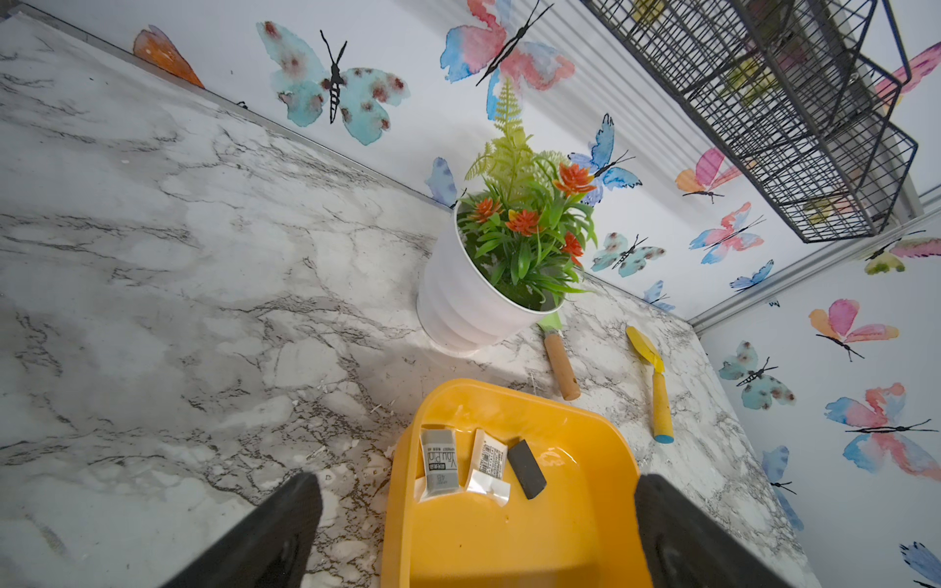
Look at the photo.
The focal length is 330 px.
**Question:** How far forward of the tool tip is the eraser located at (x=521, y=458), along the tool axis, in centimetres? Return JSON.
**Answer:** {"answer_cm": 15.9}

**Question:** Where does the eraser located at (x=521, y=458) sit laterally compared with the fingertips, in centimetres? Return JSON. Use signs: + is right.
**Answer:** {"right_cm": 4.5}

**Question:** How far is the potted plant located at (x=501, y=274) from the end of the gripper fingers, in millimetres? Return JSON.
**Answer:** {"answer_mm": 196}

